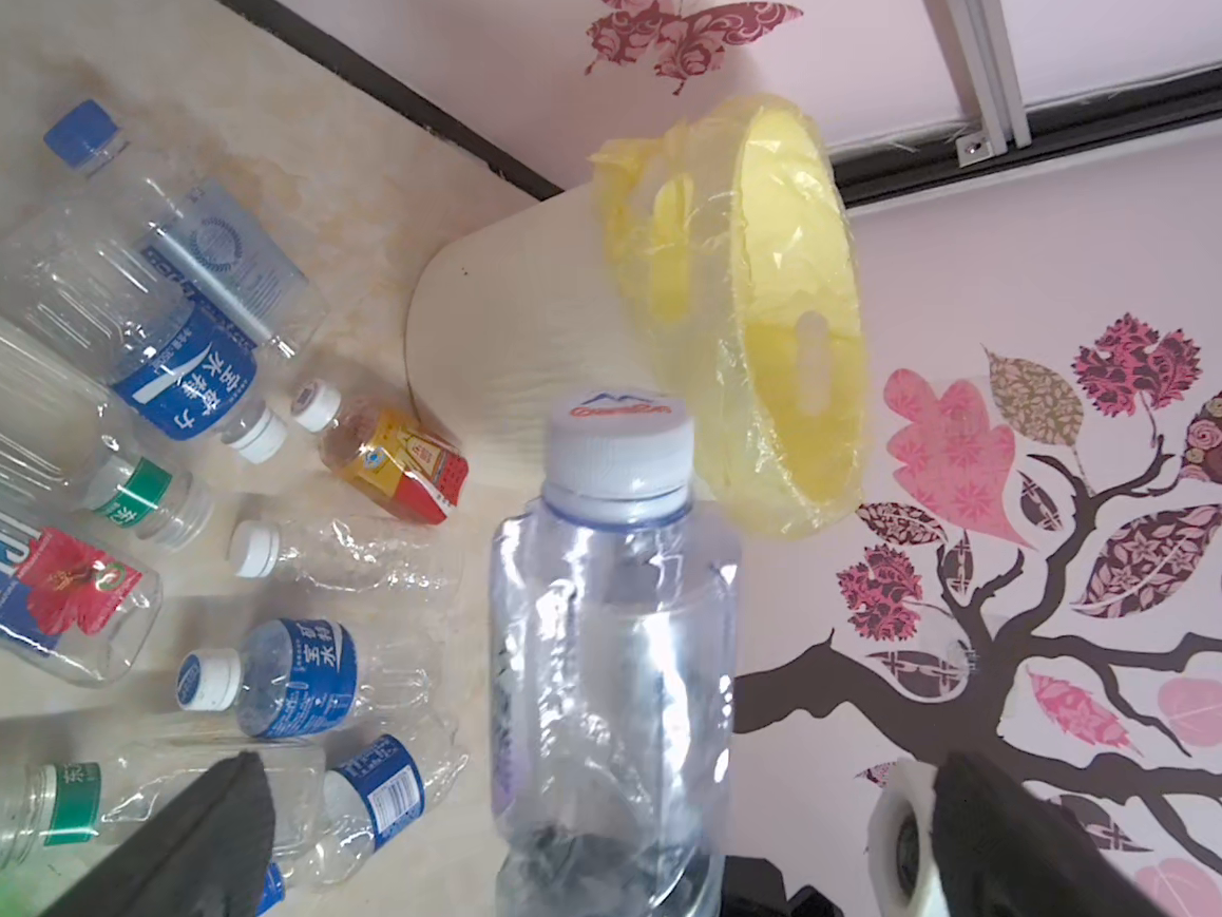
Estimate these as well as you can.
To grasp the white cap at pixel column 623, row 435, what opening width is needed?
30 millimetres
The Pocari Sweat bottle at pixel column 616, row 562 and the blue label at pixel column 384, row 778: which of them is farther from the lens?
the blue label
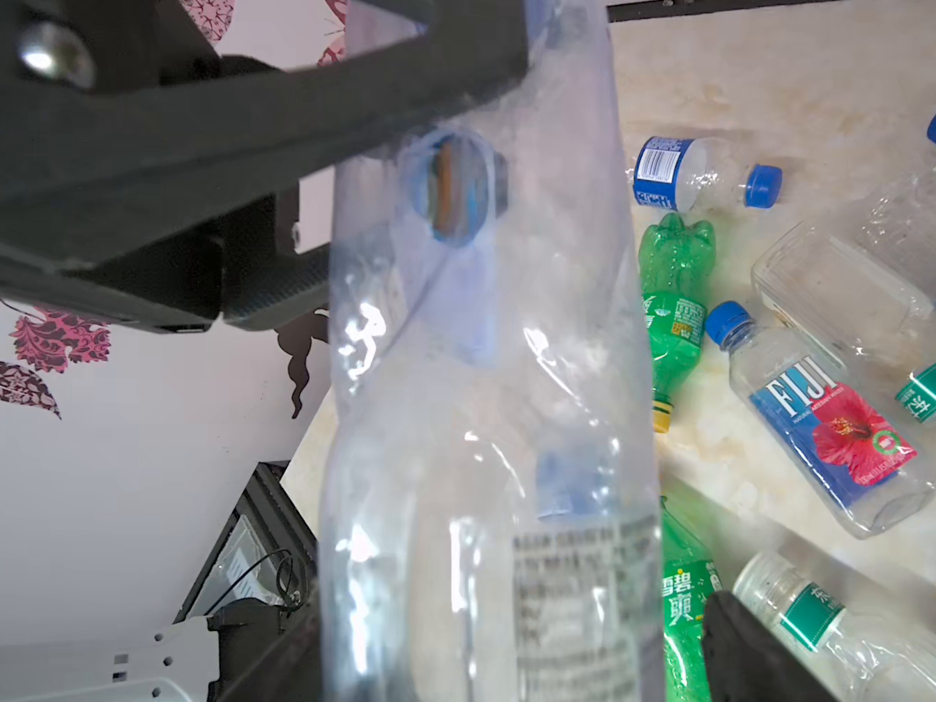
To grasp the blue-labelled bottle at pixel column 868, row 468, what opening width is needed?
56 millimetres
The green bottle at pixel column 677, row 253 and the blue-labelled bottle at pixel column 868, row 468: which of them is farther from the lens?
the green bottle
